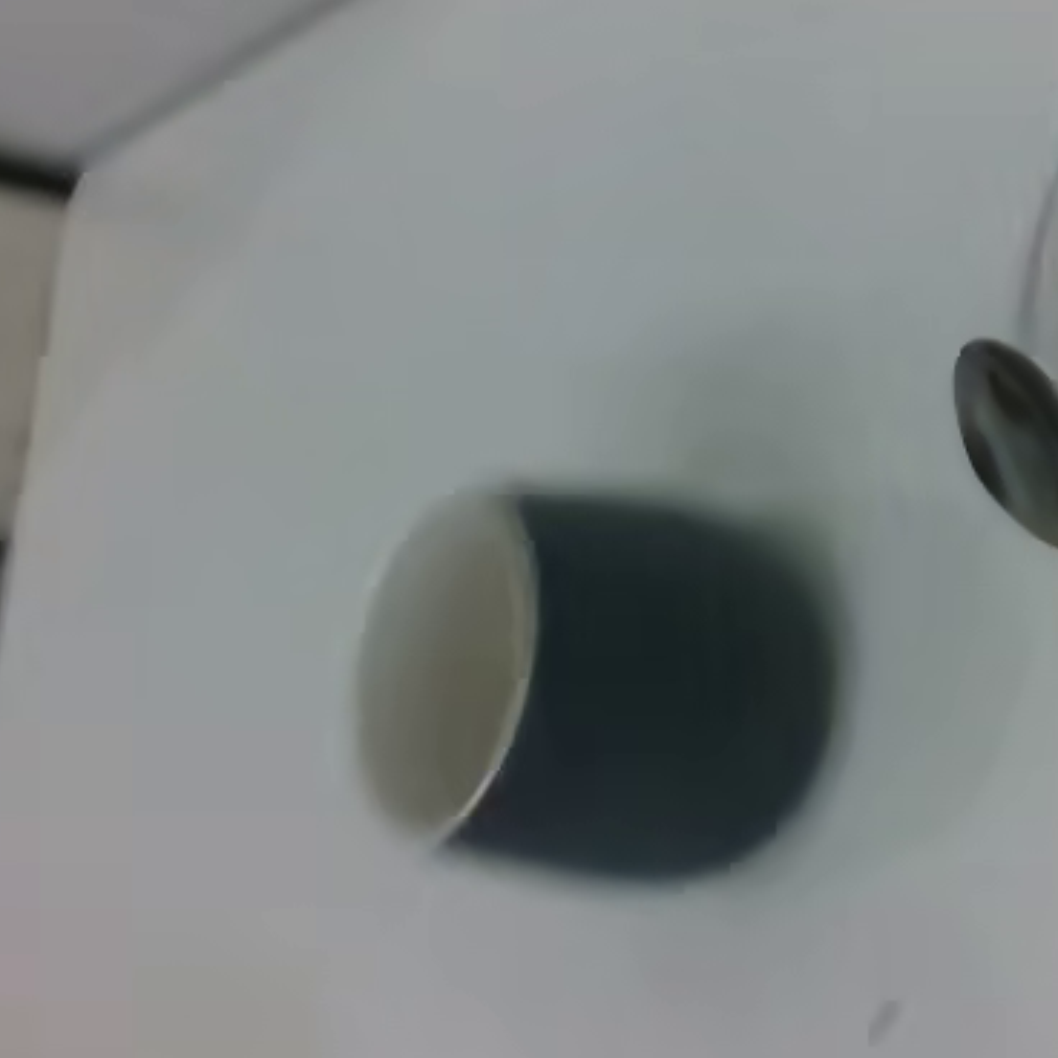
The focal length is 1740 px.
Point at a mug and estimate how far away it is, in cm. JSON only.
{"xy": [599, 674], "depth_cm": 36.7}
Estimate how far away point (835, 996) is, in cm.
39.8
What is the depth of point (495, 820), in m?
0.368
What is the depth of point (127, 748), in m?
0.756
